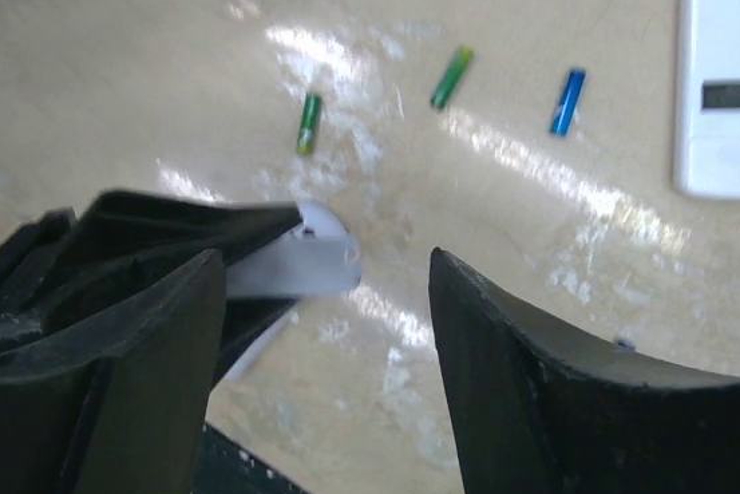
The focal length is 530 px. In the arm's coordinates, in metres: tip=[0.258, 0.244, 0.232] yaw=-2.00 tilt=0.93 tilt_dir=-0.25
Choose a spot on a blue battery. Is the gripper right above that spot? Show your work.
Blue battery: at (576, 79)
Where the gripper would land: (401, 234)
Error right in the picture ≈ 0.111 m
Error up in the picture ≈ 0.099 m
Picture right, in the arm's axes = (cos(yaw), sin(yaw)) = (cos(-2.00), sin(-2.00)) = (-0.416, -0.909)
Picture up, in the arm's axes = (-sin(yaw), cos(yaw)) = (0.909, -0.416)
Move = error right * picture right + error up * picture up = 0.111 * (-0.416, -0.909) + 0.099 * (0.909, -0.416) = (0.044, -0.142) m
Target = tip + move = (0.258, 0.244) + (0.044, -0.142) = (0.302, 0.102) m
Length of the move = sqrt(0.044^2 + (-0.142)^2) = 0.149 m
Lined up (within 0.02 m)? 0.149 >= 0.02, so no
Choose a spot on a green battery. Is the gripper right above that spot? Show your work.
Green battery: at (462, 56)
Where the gripper would land: (401, 234)
Error right in the picture ≈ 0.041 m
Error up in the picture ≈ 0.118 m
Picture right, in the arm's axes = (cos(yaw), sin(yaw)) = (cos(-2.00), sin(-2.00)) = (-0.416, -0.909)
Picture up, in the arm's axes = (-sin(yaw), cos(yaw)) = (0.909, -0.416)
Move = error right * picture right + error up * picture up = 0.041 * (-0.416, -0.909) + 0.118 * (0.909, -0.416) = (0.090, -0.086) m
Target = tip + move = (0.258, 0.244) + (0.090, -0.086) = (0.348, 0.158) m
Length of the move = sqrt(0.090^2 + (-0.086)^2) = 0.124 m
Lined up (within 0.02 m)? 0.124 >= 0.02, so no
